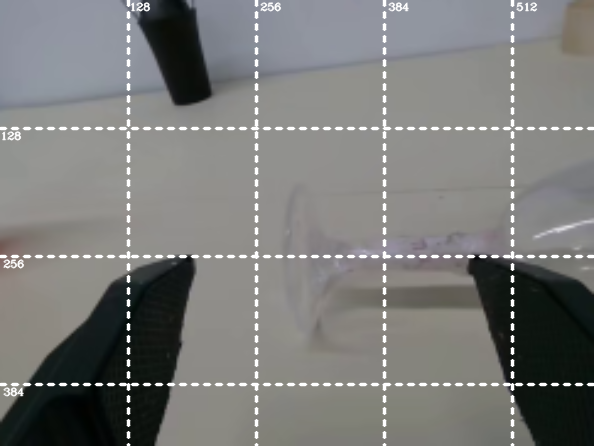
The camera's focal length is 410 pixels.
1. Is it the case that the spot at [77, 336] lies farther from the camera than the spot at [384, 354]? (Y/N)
N
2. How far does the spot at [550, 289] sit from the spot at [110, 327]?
The spot at [110, 327] and the spot at [550, 289] sit about 75 mm from each other.
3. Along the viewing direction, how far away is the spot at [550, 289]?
Relative to the camera, the spot at [550, 289] sits at a depth of 74 mm.
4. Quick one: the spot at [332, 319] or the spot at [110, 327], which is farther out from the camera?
Ranking the spot at [110, 327] and the spot at [332, 319] by depth, the farther comes out as the spot at [332, 319].
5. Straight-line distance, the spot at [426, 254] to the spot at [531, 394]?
Taking depth into account, the spot at [426, 254] and the spot at [531, 394] are 124 mm apart.
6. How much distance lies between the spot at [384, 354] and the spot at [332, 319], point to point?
The spot at [384, 354] and the spot at [332, 319] are 33 mm apart.
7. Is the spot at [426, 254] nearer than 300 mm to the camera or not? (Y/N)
Y
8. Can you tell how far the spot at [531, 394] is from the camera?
The image puts the spot at [531, 394] at a depth of 78 mm.
